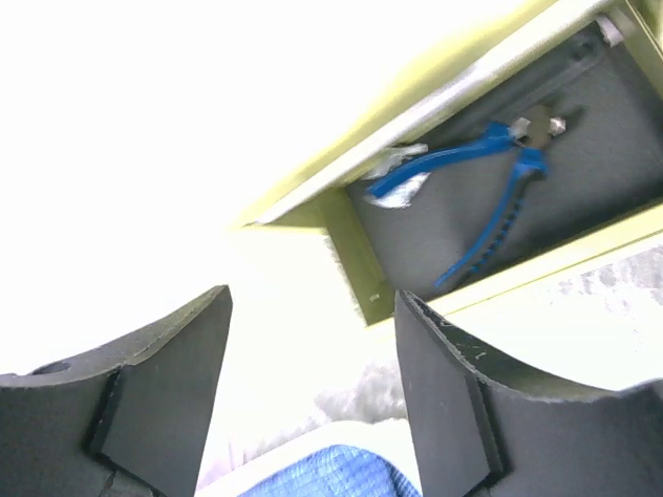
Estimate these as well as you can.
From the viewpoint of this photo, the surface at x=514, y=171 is 268 millimeters away.
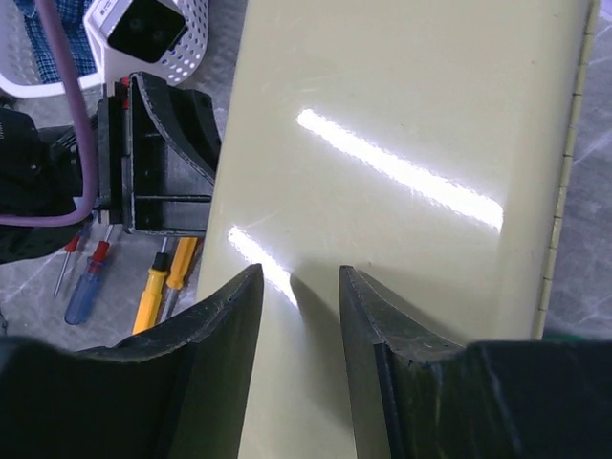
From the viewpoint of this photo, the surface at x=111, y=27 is 229 millimeters away.
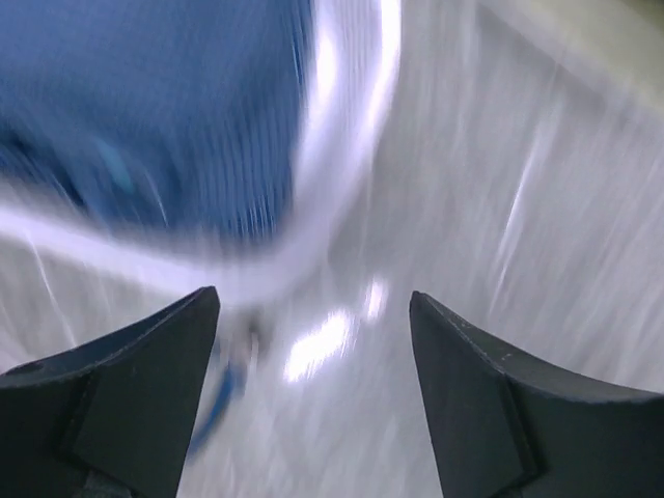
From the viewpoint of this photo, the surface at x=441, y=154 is 334 millimeters away.
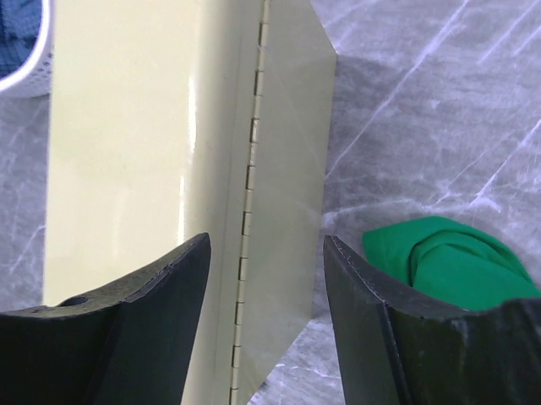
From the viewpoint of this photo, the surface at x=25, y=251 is 515 millimeters away.
